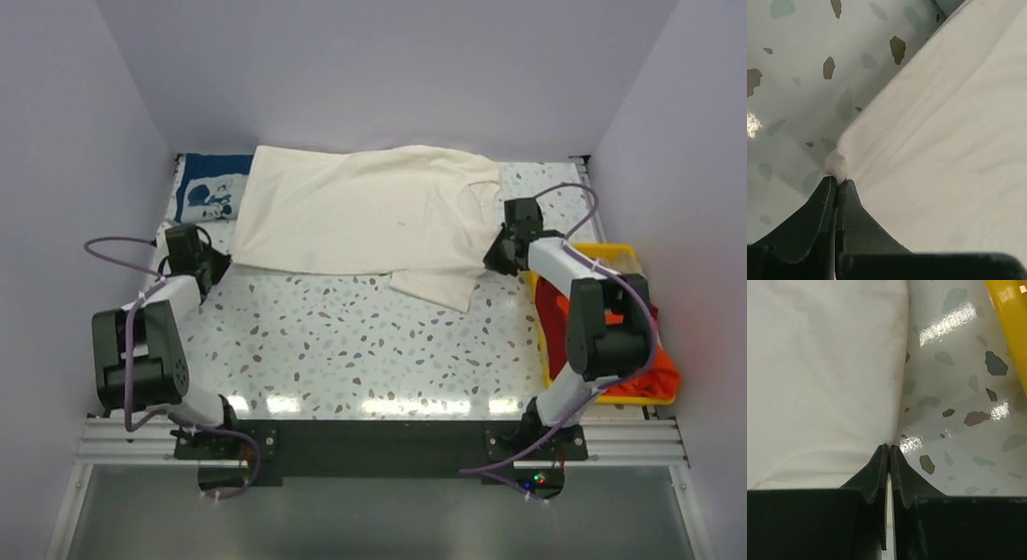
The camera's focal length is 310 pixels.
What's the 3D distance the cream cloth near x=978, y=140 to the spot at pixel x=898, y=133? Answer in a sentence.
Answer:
The estimated distance from the spot at pixel x=898, y=133 to the cream cloth near x=978, y=140 is 0.088 m.
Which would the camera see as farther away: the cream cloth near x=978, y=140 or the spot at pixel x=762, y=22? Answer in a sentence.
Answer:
Checking the cream cloth near x=978, y=140 against the spot at pixel x=762, y=22, the farther from the camera turns out to be the cream cloth near x=978, y=140.
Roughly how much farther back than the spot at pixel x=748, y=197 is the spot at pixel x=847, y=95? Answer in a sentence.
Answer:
The front-to-back separation from the spot at pixel x=748, y=197 back to the spot at pixel x=847, y=95 is 0.032 m.
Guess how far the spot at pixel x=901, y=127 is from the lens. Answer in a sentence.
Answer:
The camera sees the spot at pixel x=901, y=127 at a depth of 0.215 m.
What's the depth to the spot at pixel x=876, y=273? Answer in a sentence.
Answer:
The spot at pixel x=876, y=273 lies at roughly 0.032 m from the camera.
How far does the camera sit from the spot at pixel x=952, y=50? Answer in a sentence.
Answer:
The spot at pixel x=952, y=50 has a depth from the camera of 0.221 m.
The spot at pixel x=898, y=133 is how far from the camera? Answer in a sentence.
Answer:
In camera coordinates, the spot at pixel x=898, y=133 has a depth of 0.215 m.
